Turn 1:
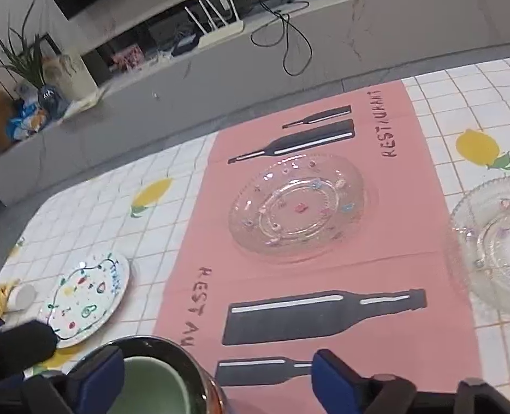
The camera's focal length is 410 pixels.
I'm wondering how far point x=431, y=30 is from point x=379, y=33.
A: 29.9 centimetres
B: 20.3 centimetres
B
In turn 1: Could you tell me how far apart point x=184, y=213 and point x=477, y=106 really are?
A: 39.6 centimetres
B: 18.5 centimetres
A
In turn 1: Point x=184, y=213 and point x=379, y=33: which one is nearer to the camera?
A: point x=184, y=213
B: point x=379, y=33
A
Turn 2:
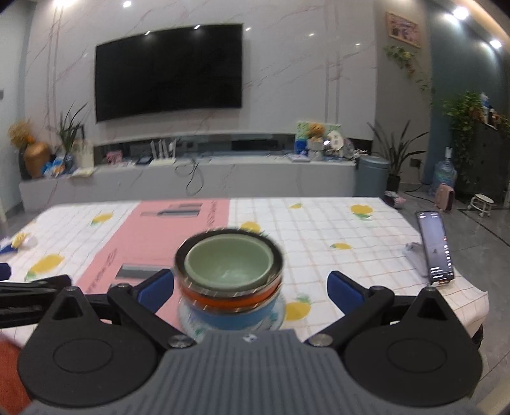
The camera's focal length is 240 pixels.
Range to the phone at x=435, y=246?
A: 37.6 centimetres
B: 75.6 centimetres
A
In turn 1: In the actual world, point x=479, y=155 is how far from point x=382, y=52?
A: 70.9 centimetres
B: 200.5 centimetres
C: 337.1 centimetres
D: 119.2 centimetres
D
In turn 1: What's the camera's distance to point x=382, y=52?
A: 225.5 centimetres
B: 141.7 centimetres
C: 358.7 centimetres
B
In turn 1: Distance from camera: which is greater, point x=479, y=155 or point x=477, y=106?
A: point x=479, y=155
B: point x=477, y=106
B
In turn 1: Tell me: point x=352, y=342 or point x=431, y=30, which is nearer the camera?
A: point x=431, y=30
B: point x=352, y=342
B
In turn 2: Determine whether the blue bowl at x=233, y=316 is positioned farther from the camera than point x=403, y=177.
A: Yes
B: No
B
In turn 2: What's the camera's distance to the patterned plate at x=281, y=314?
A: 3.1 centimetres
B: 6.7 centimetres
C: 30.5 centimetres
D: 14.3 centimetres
C
